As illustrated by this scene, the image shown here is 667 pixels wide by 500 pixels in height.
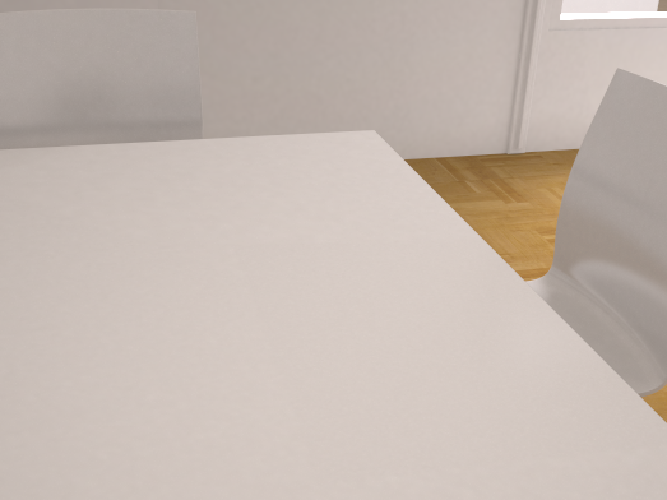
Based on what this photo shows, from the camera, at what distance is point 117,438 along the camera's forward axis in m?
1.40

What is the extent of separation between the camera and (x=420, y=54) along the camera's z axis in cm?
429

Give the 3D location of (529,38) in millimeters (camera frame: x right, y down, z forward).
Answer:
(754, -807, 4383)

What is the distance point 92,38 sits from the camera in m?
2.53

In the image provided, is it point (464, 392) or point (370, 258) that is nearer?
point (464, 392)

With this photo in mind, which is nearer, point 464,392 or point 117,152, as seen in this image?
point 464,392

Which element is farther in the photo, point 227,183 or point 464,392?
point 227,183

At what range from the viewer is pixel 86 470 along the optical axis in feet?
4.38

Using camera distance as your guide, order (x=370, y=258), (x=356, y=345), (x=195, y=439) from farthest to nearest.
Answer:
(x=370, y=258)
(x=356, y=345)
(x=195, y=439)

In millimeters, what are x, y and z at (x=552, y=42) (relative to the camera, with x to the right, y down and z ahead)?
(853, -803, 4442)

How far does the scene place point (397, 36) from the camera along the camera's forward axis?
13.9ft

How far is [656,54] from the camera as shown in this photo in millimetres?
4603

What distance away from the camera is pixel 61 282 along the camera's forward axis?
69.9 inches

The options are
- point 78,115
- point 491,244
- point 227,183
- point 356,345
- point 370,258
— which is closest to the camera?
point 356,345

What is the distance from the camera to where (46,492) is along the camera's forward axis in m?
1.29

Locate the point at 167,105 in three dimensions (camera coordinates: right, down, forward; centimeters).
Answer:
(-37, -32, 257)

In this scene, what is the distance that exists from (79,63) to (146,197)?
559 millimetres

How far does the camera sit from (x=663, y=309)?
209 cm

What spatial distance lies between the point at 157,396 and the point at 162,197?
688 mm

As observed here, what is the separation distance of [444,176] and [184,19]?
192cm

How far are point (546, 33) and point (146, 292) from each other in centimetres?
302

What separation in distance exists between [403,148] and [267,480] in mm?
3196

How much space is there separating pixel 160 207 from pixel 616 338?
3.06ft
